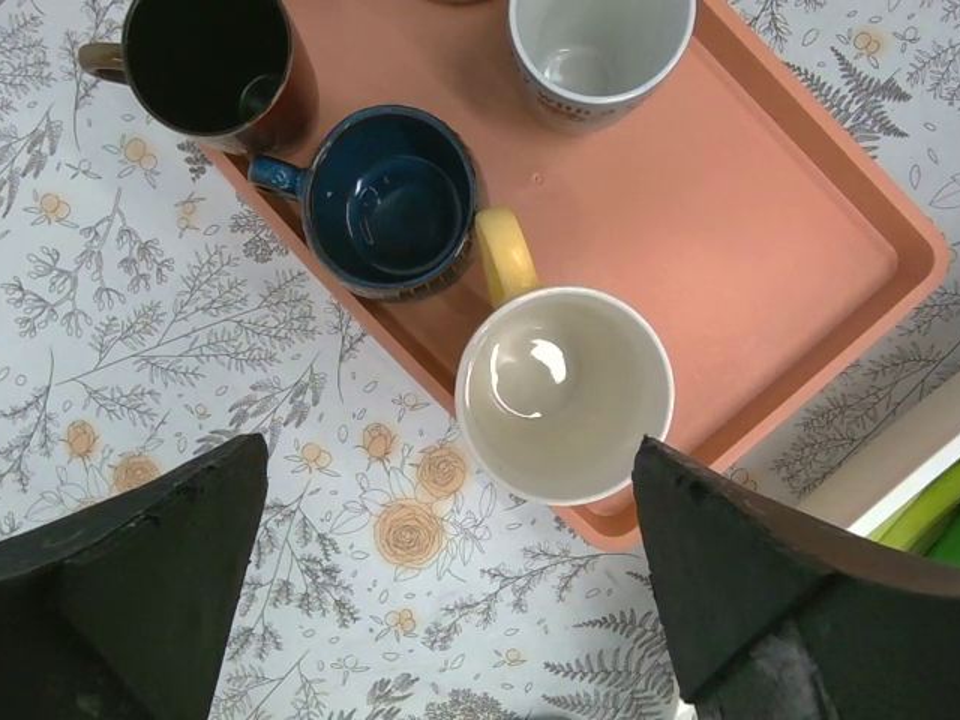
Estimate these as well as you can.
Tell me, which is farther from the gripper's fingertips: the yellow mug @ (564,375) or the pink tray @ (719,210)?
[A] the pink tray
[B] the yellow mug
A
From the camera's view, to reach the brown mug @ (210,60), which way must the pink tray @ (719,210) travel horizontally?
[A] right
[B] left
B
In the camera image, which side of the dark blue cup is the gripper on: left or right?
[A] left
[B] right
B
In image coordinates, must the brown mug @ (210,60) move up or down to reach the yellow mug @ (564,375)?
[A] up
[B] down
B
In the image, should the yellow mug @ (564,375) move up or down to reach the dark blue cup?
[A] down
[B] up
B
